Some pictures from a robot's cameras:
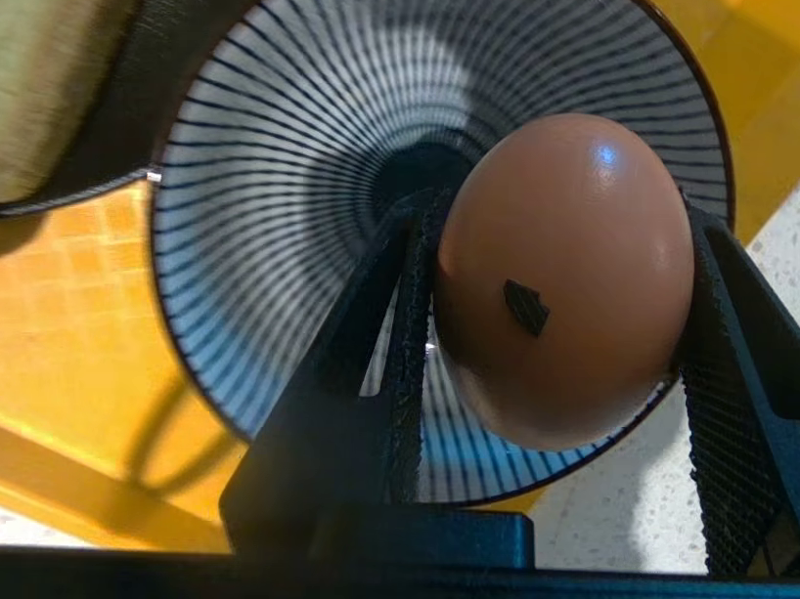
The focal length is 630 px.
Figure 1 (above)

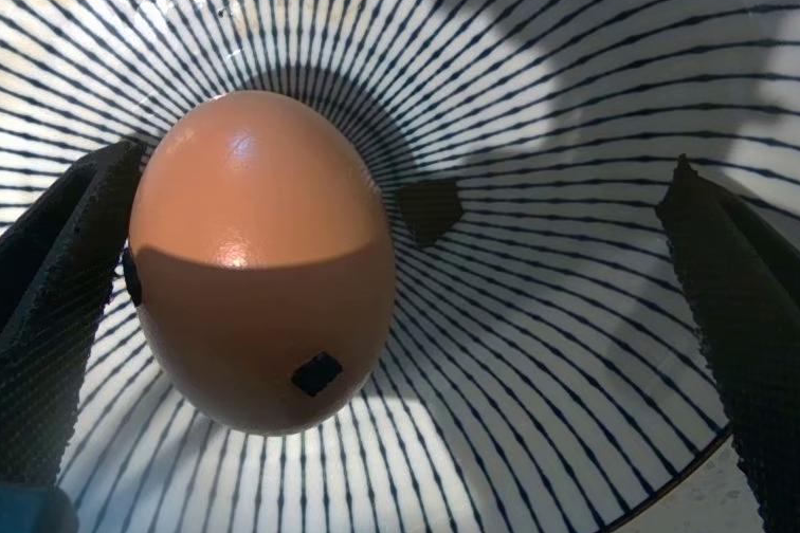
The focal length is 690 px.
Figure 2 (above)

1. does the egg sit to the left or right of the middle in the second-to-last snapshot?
right
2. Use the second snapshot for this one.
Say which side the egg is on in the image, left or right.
left
